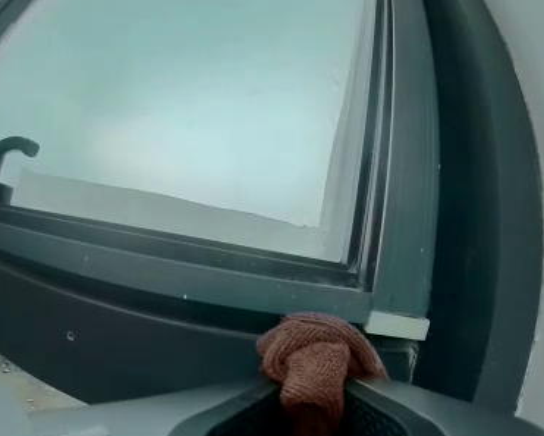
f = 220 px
viewer distance to the reddish-brown cloth at (313, 353) (centimetres) ... 7.9
the surface at (349, 191) depth value (centimetres) ... 14.6
distance from camera to the surface at (415, 160) (centimetres) ... 9.8
direct distance the surface at (506, 278)–the reddish-brown cloth at (313, 353) (centimetres) ... 9.2
the surface at (506, 278) depth (from camera) (centimetres) ... 6.0
